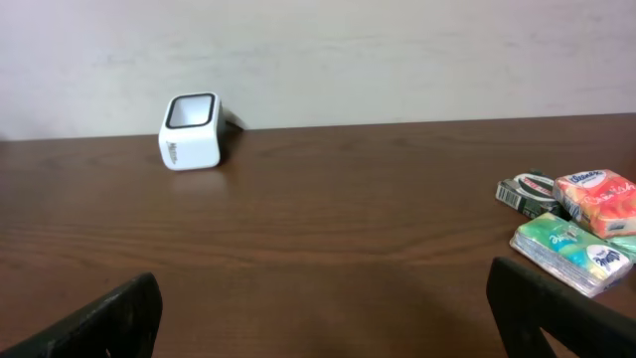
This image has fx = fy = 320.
Q: Camera view: the orange pack left or right of the gripper?
[1] right
[2] left
A: 1
Q: Please report the distance between the lens and the orange pack.
[1] 3.2 inches
[2] 11.8 inches
[3] 6.1 inches
A: 2
